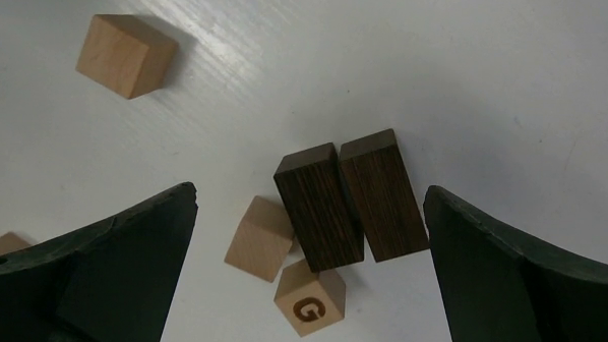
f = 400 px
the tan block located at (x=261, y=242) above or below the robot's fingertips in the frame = below
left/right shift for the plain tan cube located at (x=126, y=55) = 9 centimeters left
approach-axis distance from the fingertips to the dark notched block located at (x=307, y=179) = 3 centimeters
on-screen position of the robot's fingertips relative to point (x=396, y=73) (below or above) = below
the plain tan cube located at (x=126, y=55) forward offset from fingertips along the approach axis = 7 centimeters
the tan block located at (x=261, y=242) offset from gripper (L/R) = 3 centimeters left
